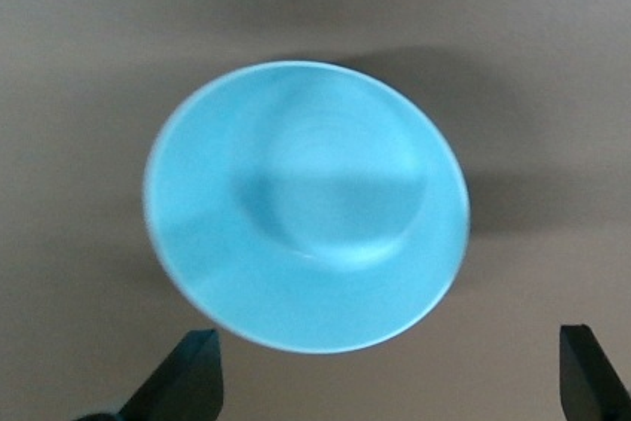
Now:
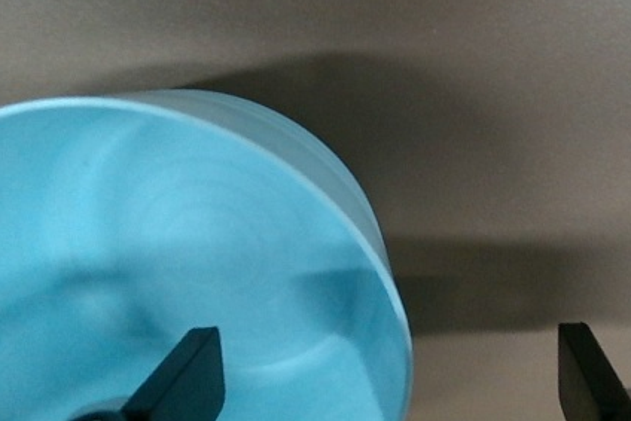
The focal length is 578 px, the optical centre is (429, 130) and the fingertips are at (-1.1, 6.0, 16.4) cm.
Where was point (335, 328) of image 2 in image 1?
[402, 232]
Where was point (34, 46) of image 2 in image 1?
[230, 39]
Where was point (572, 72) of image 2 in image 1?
[561, 61]
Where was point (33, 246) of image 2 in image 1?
[217, 167]
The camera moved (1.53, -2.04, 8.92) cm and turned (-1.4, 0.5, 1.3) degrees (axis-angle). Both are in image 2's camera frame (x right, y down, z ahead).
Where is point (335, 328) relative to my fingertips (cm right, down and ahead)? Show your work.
In image 1: (402, 232)
Lens distortion: small
Without the rotation = (402, 232) rotated by (1.4, -0.5, -1.3) degrees = (399, 218)
Shift in y = 218 - 328 = -110 px
Pixels from centre = 218 - 130 = 88 px
Depth = (focal length * move down - pixels from centre * move ahead) / shift = (578 * (-2.04) - 88 * 8.92) / (-110) = (-1179.12 - 784.96) / (-110) = -1964.08 / (-110) = 17.9 cm
Right of the camera = (x - centre x) * depth / focal length = (335 - 429) * 17.9 / 578 = -2.9 cm
Down from the camera = (y - centre y) * depth / focal length = (328 - 130) * 17.9 / 578 = 6.1 cm
From the fingertips = (right, down, depth) - fingertips = (-2.9, 6.1, 17.9) - (-1.1, 6.0, 16.4) = (-1.8, 0.1, 1.5) cm
Between the fingers? maybe
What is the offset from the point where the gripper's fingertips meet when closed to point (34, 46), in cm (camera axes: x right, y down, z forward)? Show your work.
In image 1: (230, 39)
Lens distortion: small
Without the rotation = (230, 39) rotated by (1.4, -0.5, -1.3) degrees = (221, 29)
Shift in x = 221 - 34 = 187 px
Pixels from centre = 221 - 429 = -208 px
Depth = (focal length * move right - pixels from centre * move ahead) / shift = (578 * 1.53 - (-208) * 8.92) / 187 = (884.34 - (-1855.36)) / 187 = 2739.7 / 187 = 14.7 cm
Right of the camera ≈ -10.2 cm
Down from the camera ≈ -2.2 cm
From the fingertips = (right, down, depth) - fingertips = (-10.2, -2.2, 14.7) - (-1.1, 6.0, 16.4) = (-9.1, -8.2, -1.7) cm
Between the fingers? no
